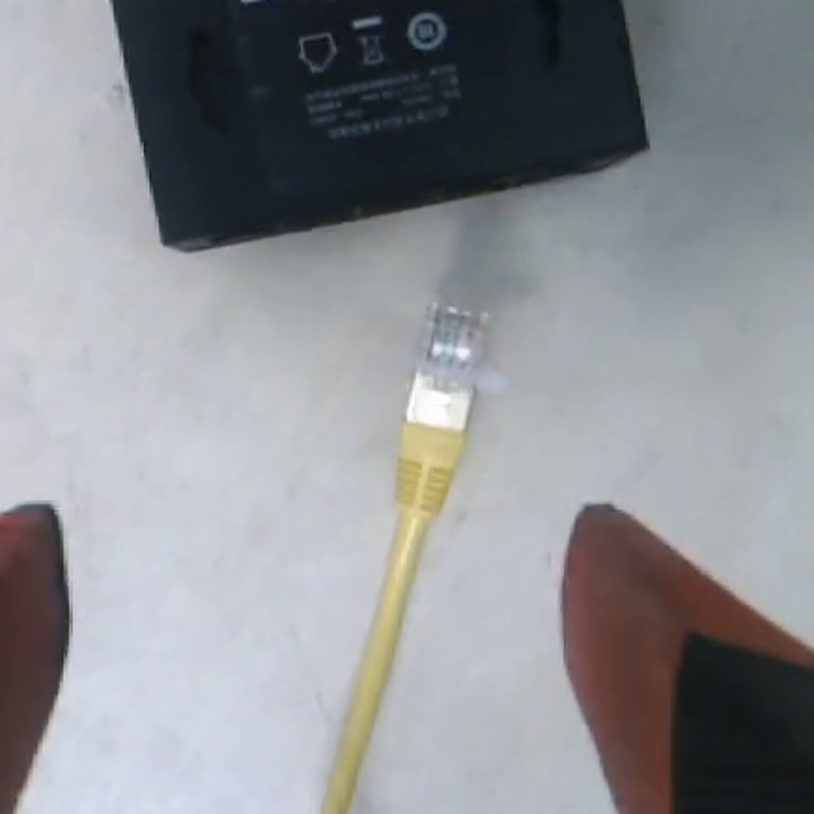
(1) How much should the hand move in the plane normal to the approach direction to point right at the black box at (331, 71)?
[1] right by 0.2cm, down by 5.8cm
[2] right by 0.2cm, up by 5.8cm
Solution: [2] right by 0.2cm, up by 5.8cm
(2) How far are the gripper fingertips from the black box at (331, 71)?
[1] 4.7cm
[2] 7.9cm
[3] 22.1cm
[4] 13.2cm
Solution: [2] 7.9cm
